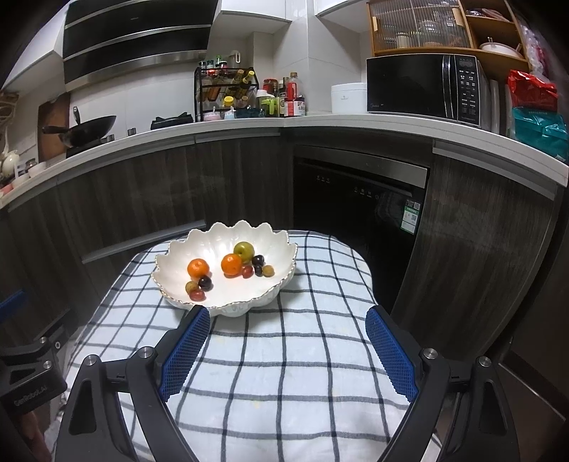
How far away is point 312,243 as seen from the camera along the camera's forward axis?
551 millimetres

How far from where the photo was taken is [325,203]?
2.601 ft

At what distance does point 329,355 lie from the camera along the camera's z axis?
10.85 inches

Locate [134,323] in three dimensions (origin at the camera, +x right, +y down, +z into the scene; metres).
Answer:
(-0.277, 0.143, 0.308)

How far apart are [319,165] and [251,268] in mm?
498

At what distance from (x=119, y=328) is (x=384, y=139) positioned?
734 millimetres

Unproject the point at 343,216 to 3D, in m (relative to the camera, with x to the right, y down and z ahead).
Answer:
(0.190, -0.097, 0.729)

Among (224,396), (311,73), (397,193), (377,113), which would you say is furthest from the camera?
(311,73)

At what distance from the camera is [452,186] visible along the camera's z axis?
368 millimetres

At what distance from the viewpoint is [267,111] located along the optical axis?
3.074 feet

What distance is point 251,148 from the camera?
2.660 feet

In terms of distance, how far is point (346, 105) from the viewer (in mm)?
806

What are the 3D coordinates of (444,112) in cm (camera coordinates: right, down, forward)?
(45.2, -38.2, 42.4)

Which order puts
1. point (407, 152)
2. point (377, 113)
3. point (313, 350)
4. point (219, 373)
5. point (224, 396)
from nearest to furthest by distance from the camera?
point (224, 396)
point (219, 373)
point (313, 350)
point (407, 152)
point (377, 113)

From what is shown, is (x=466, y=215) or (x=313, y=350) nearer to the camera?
(x=313, y=350)

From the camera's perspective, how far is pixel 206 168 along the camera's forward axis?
2.474 feet

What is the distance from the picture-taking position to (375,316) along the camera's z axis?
0.099 m

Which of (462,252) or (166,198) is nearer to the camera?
(462,252)

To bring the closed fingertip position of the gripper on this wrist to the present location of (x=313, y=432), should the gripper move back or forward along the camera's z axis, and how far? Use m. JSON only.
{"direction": "forward", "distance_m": 0.047}

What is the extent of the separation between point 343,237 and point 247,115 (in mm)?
663

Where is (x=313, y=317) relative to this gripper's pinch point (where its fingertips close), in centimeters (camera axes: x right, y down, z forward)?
(4.2, 8.2, 21.3)

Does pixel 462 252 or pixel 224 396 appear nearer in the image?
pixel 224 396

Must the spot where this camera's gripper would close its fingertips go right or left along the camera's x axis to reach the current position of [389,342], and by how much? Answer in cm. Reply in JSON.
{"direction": "right", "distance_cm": 4.3}

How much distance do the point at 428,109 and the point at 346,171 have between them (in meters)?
0.351

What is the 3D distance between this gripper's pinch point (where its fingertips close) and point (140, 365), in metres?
0.090

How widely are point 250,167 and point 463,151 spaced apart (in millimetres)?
752

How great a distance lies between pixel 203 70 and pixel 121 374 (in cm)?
131.9
